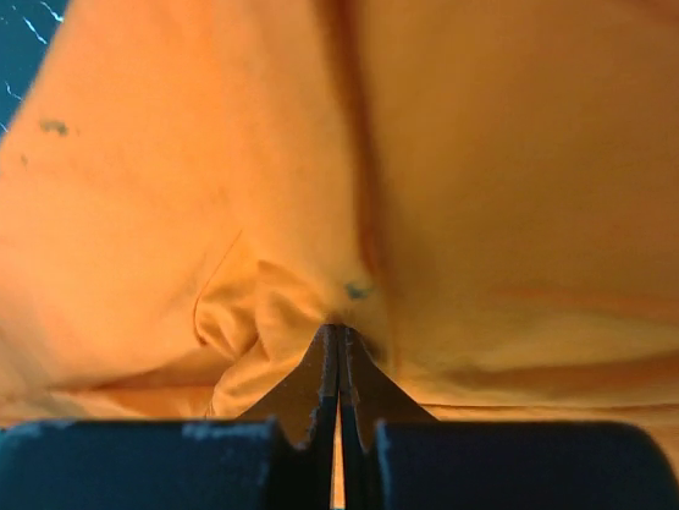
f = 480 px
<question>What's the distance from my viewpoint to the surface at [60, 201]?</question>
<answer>181 mm</answer>
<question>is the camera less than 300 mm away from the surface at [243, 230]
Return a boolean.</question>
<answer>true</answer>
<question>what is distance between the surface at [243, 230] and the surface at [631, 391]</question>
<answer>113 mm</answer>
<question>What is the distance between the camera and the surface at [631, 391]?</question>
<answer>114 mm</answer>
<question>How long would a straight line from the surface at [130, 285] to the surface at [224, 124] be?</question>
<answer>90 mm</answer>
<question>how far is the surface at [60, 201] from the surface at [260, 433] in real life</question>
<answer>180 mm</answer>
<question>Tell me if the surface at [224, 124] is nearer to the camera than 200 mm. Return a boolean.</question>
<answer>true</answer>
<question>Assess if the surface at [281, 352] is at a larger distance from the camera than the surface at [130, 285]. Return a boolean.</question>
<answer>false</answer>
